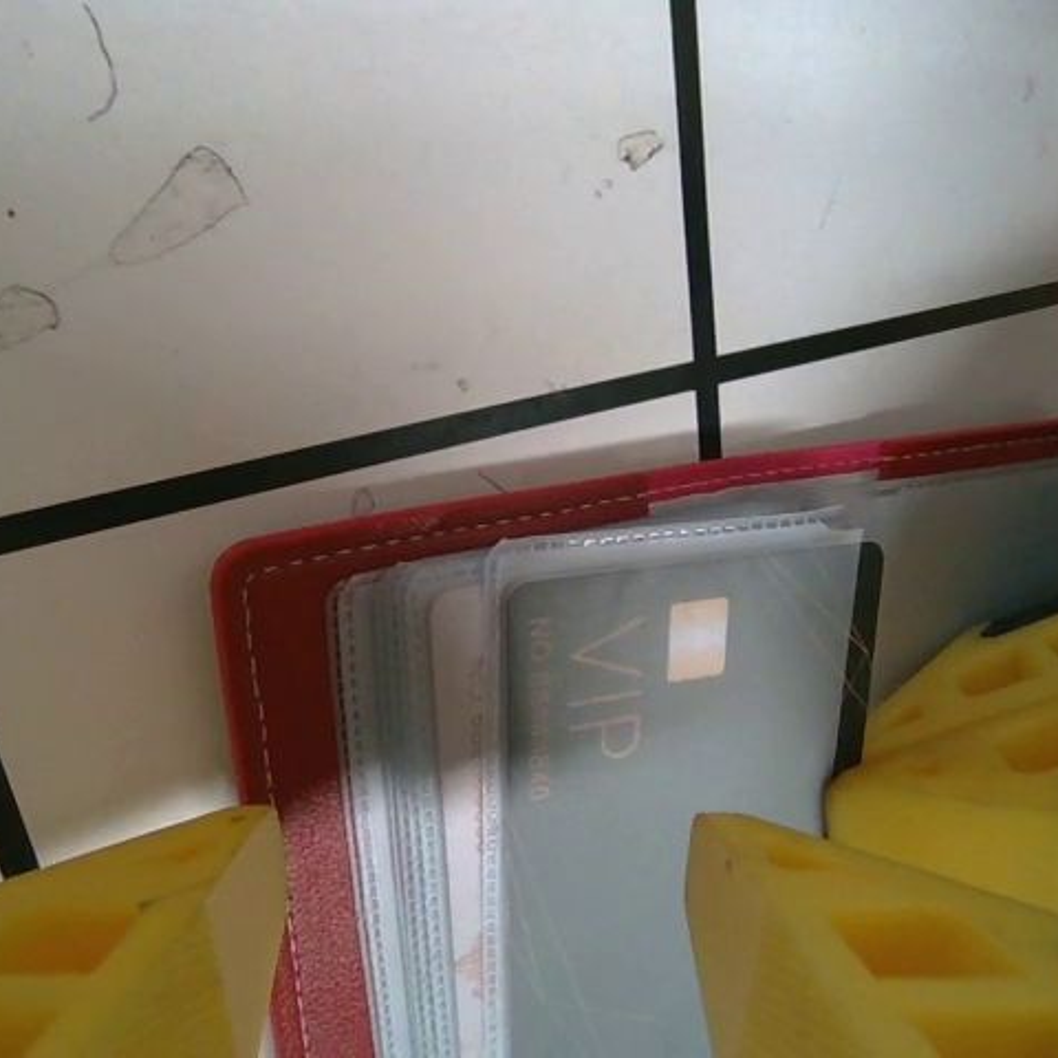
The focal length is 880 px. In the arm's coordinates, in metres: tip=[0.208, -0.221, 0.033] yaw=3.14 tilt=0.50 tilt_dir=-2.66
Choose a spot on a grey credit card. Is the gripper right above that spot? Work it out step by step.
Grey credit card: pixel (682, 688)
Where the gripper would land: (427, 779)
Offset right in the image ≈ 0.035 m
Offset up in the image ≈ 0.008 m
Image right, in the arm's axes = (cos(yaw), sin(yaw)) = (cos(3.14), sin(3.14)) = (-1.000, 0.002)
Image up, in the arm's axes = (-sin(yaw), cos(yaw)) = (-0.002, -1.000)
Move = offset right * image right + offset up * image up = 0.035 * (-1.000, 0.002) + 0.008 * (-0.002, -1.000) = (-0.035, -0.008) m
Goal = tip + move = (0.208, -0.221) + (-0.035, -0.008) = (0.173, -0.229) m
Length of the move = sqrt((-0.035)^2 + (-0.008)^2) = 0.036 m
Lined up (within 0.02 m)? 0.036 >= 0.02, so no
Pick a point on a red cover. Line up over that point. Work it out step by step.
Red cover: pixel (274, 583)
Where the gripper would land: (427, 779)
Offset right in the image ≈ -0.016 m
Offset up in the image ≈ 0.027 m
Image right, in the arm's axes = (cos(yaw), sin(yaw)) = (cos(3.14), sin(3.14)) = (-1.000, 0.002)
Image up, in the arm's axes = (-sin(yaw), cos(yaw)) = (-0.002, -1.000)
Move = offset right * image right + offset up * image up = -0.016 * (-1.000, 0.002) + 0.027 * (-0.002, -1.000) = (0.016, -0.027) m
Goal = tip + move = (0.208, -0.221) + (0.016, -0.027) = (0.224, -0.248) m
Length of the move = sqrt(0.016^2 + (-0.027)^2) = 0.031 m
Lined up before moving (within 0.02 m)? 0.031 >= 0.02, so no
